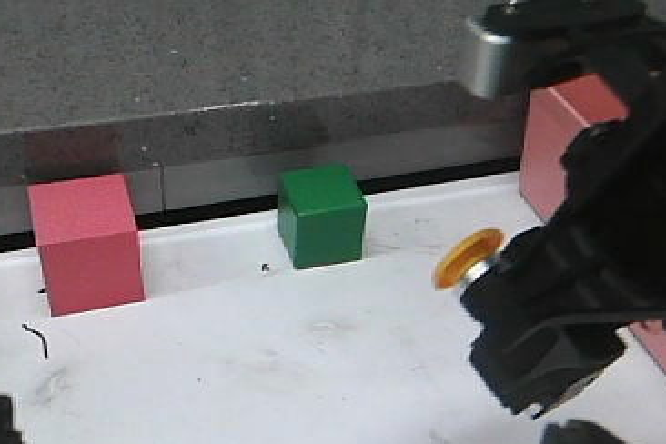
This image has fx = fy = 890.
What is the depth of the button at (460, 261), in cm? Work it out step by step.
Physical size ≈ 3.5 cm
Edge pixels: (434, 285), (499, 229)
Size in the image = √((499 − 434)² + (285 − 229)²) = 86 px
Distance = focal length × physical size ÷ size in the image = 890 × 3.5 ÷ 86 = 36.2 cm
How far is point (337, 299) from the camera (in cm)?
58.6
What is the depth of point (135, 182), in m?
0.607
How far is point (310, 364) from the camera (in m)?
0.542
